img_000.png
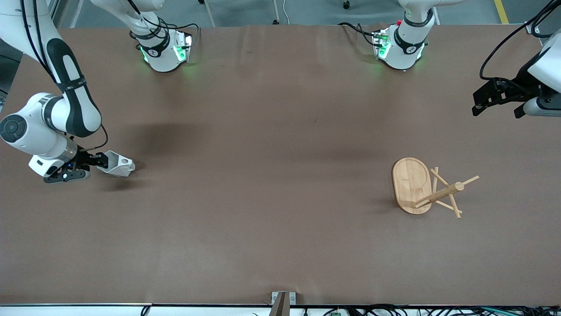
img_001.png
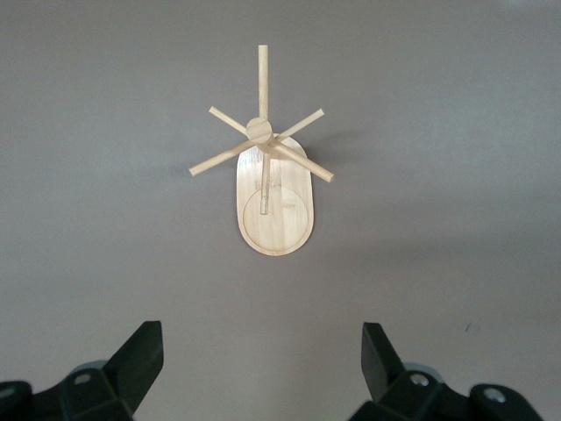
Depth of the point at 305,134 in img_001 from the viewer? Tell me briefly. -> It's 61.1 cm away.
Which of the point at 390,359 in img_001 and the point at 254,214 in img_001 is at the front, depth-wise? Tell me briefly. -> The nearer one is the point at 390,359 in img_001.
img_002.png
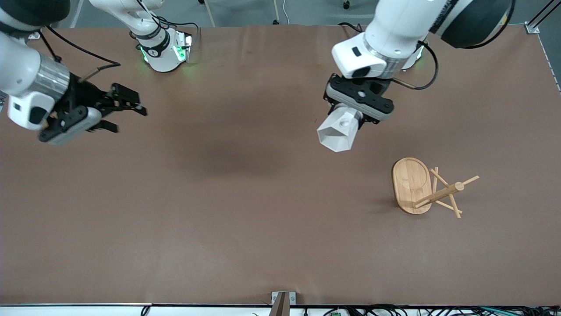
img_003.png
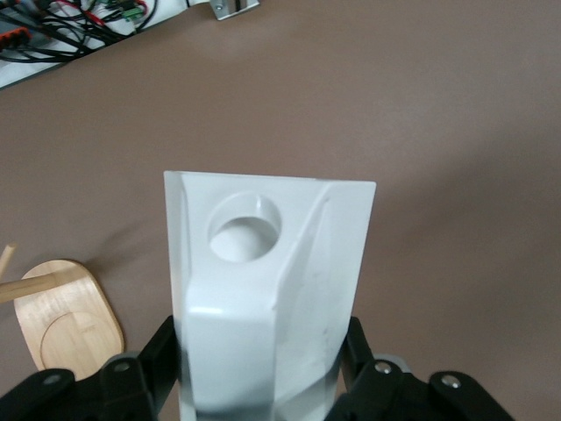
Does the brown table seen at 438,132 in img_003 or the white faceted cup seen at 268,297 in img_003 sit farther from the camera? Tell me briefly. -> The brown table is further away.
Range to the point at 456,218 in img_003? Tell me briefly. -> Approximately 61.3 cm.
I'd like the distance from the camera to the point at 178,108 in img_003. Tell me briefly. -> About 58.9 cm from the camera.
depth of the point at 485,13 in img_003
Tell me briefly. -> Around 63.8 cm.
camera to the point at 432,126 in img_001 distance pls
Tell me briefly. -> It's 60.7 cm away.
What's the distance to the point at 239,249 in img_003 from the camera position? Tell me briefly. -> Maybe 11.3 cm.
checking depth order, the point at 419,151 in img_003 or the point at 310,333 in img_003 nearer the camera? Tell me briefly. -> Pretty sure it's the point at 310,333 in img_003.
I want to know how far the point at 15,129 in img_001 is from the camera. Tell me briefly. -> The point at 15,129 in img_001 sits about 61.2 cm away.
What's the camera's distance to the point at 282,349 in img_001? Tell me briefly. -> Looks like 65.7 cm.
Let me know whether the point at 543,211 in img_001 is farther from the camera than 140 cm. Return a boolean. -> False
